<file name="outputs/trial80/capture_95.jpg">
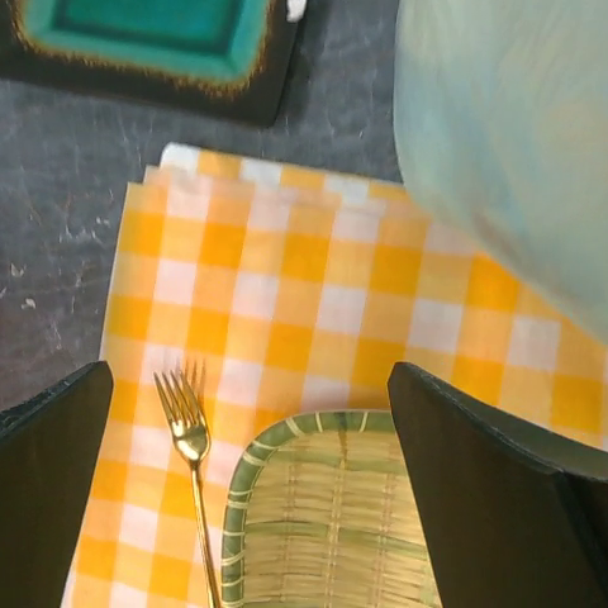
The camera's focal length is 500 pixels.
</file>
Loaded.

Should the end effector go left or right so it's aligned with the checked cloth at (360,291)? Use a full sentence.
Relative to the end effector, the checked cloth at (360,291) falls on the right.
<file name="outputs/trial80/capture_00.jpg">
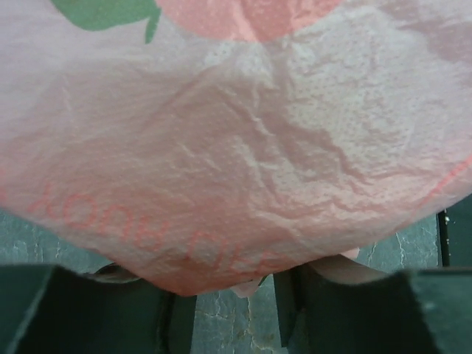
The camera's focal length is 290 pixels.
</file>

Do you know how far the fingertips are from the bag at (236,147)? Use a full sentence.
The gap from the gripper tips to the bag at (236,147) is around 0.090 m.
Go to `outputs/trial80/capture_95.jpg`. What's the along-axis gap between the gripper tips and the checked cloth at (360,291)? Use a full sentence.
Projected onto the approach axis, the distance from the fingertips to the checked cloth at (360,291) comes to 0.103 m.
